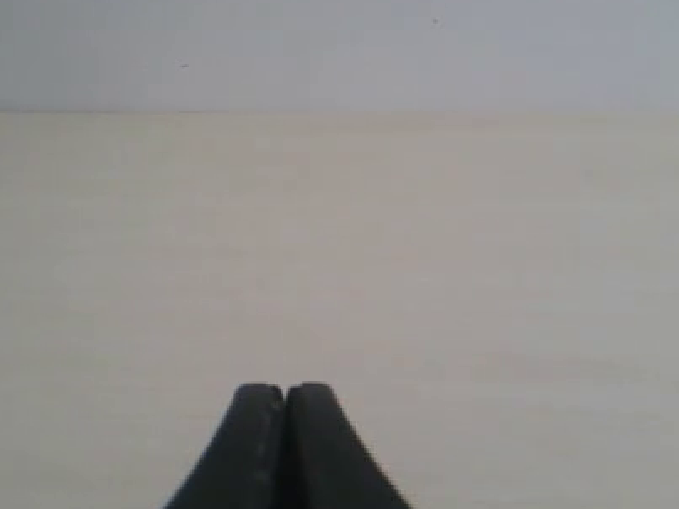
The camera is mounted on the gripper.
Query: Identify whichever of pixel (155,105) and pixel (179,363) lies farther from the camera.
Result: That would be pixel (155,105).
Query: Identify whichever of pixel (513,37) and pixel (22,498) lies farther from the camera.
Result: That would be pixel (513,37).
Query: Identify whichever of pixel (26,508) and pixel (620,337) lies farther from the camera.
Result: That would be pixel (620,337).
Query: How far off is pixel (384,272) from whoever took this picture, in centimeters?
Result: About 50.2 cm.
